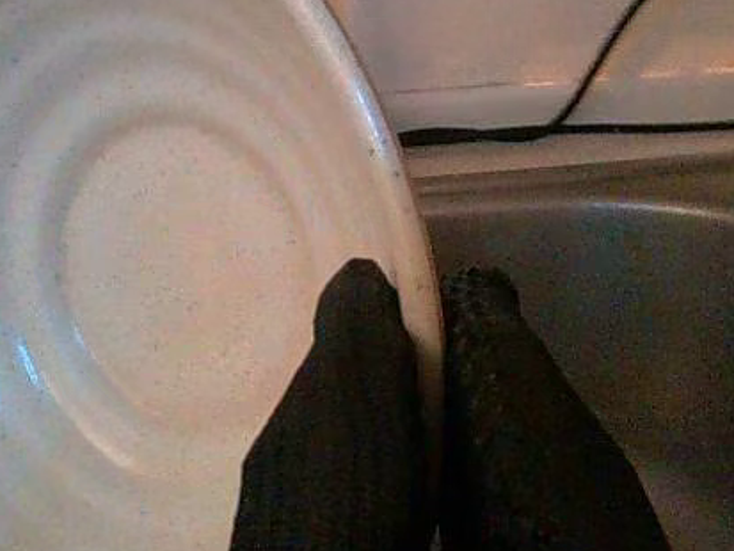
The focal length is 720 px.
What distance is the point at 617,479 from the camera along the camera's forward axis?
0.063 meters

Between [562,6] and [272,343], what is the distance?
1.203 ft

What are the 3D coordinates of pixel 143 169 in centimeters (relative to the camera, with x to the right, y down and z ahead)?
(-4.5, -2.1, 14.0)

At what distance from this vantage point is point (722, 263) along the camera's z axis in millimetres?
346

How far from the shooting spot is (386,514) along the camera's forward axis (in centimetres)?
6.0

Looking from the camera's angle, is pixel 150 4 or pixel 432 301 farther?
pixel 150 4

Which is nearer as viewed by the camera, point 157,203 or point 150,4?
point 150,4

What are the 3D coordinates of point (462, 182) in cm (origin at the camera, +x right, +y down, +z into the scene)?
(5.4, -5.3, 39.4)

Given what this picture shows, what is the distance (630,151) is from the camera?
42.7 cm

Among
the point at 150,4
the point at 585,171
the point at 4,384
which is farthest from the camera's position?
the point at 585,171

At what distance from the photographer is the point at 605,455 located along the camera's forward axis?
0.065m

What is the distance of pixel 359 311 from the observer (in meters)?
0.078

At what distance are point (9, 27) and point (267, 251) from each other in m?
0.066

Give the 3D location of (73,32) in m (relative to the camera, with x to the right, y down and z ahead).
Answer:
(-0.055, -0.046, 0.130)

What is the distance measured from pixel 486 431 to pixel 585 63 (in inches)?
16.56

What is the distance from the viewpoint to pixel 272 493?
62 millimetres

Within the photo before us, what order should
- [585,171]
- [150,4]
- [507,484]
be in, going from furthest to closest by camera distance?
[585,171] > [150,4] > [507,484]

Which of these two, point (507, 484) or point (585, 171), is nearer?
point (507, 484)

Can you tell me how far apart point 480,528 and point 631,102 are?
43.3 centimetres

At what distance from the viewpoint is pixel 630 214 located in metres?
0.367

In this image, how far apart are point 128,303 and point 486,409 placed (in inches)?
4.09

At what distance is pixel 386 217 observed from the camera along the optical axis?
8.0cm

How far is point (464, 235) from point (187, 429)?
252mm
